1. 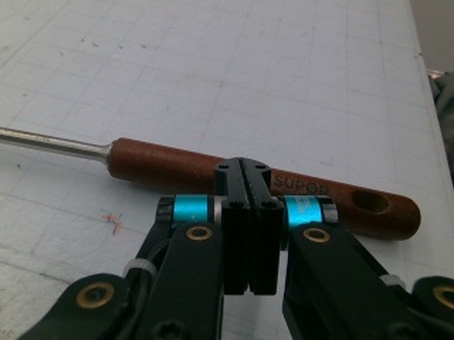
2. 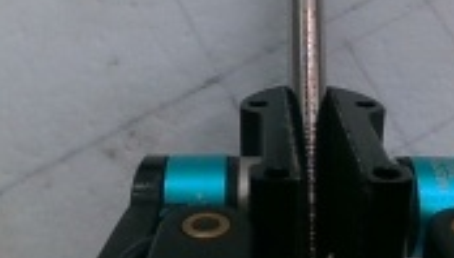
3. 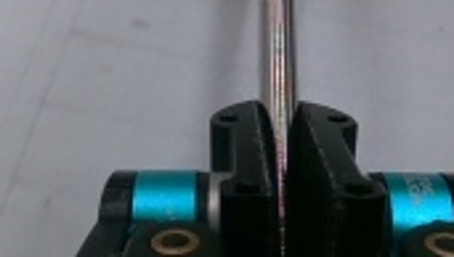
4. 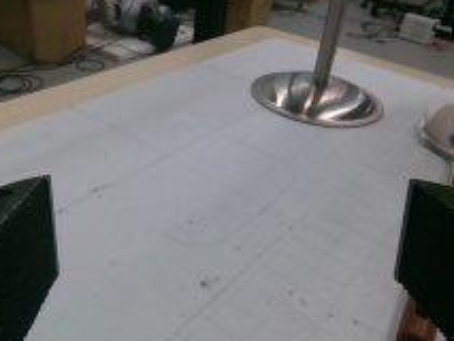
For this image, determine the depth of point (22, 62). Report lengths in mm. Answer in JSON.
{"result_mm": 2186}
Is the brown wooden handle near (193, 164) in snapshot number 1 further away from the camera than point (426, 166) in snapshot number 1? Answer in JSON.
{"result": false}
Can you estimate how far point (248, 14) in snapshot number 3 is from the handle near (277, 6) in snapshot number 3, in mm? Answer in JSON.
{"result_mm": 21}
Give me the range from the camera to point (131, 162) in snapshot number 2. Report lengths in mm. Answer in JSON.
{"result_mm": 119}
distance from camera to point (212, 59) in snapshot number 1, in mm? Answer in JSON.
{"result_mm": 194}
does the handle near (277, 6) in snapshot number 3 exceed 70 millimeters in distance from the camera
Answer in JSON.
{"result": true}
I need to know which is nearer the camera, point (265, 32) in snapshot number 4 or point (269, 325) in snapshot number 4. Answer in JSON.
{"result": "point (269, 325) in snapshot number 4"}
